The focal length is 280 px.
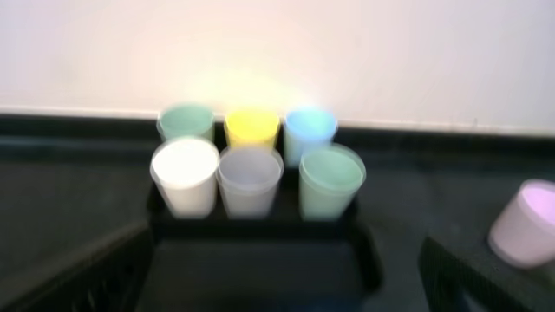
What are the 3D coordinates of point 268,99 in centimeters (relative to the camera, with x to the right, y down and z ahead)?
(-0.5, -9.6, 47.1)

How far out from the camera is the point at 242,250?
1.168 feet

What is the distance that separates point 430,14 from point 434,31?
2.8cm

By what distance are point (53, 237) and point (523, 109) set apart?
745mm

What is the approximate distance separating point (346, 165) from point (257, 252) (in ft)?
0.534

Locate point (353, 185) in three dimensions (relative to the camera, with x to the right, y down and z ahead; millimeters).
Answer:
(98, 35, 336)

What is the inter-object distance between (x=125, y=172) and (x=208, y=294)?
24.7 centimetres

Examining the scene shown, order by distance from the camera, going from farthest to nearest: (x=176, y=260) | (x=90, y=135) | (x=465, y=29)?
1. (x=90, y=135)
2. (x=465, y=29)
3. (x=176, y=260)

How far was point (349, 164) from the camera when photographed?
0.375 metres

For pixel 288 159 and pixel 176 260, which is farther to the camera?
pixel 288 159

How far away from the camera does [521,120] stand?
0.496m

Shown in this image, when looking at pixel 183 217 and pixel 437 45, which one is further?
pixel 437 45

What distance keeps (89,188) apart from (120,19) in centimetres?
24.7

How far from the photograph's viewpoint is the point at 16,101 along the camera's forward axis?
46.4 cm

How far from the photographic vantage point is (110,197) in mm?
407

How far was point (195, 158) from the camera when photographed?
363 mm

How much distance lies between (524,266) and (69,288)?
509mm

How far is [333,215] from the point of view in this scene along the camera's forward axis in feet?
1.203

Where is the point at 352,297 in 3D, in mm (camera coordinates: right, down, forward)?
(94, 163, 322)

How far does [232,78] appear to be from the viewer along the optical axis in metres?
0.445

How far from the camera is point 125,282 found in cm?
8.4

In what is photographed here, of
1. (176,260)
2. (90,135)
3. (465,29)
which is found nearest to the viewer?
(176,260)

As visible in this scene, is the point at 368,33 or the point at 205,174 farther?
the point at 368,33
